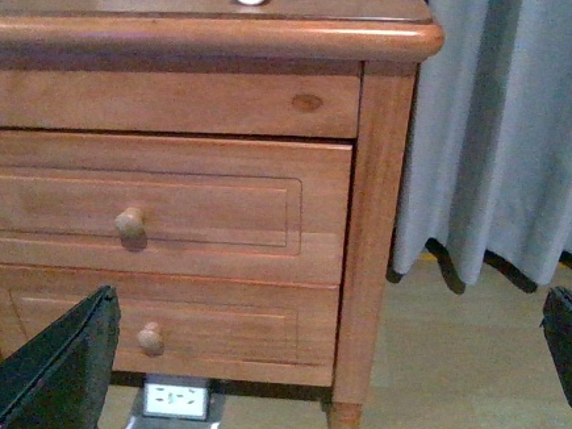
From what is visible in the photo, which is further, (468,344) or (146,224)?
(468,344)

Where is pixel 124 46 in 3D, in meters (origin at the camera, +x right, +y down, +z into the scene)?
(-0.115, -0.119, 0.365)

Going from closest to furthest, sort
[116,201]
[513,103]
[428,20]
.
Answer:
[428,20], [116,201], [513,103]

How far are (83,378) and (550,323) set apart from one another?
8.5 cm

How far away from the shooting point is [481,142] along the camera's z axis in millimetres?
758

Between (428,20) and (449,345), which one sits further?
(449,345)

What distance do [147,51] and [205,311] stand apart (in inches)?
10.49

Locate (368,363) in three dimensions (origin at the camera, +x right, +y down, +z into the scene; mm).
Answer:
(89, 160, 570)

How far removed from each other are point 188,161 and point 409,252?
1.742ft

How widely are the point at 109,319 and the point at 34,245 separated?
17.71 inches

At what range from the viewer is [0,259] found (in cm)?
51.2

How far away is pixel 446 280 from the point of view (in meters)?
0.90

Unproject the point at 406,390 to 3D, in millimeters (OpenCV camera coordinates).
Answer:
(166, 240, 727)

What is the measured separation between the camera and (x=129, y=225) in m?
0.46

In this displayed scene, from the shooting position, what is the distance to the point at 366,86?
0.38 metres

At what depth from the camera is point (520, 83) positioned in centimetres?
68.1

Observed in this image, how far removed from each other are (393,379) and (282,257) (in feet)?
1.18

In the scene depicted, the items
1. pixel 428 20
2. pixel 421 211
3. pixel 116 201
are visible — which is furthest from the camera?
pixel 421 211

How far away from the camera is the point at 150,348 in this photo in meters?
0.56

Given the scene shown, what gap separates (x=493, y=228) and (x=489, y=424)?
0.31 m

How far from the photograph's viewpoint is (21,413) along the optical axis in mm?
70

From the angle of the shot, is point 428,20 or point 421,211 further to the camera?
point 421,211

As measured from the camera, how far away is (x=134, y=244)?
484mm
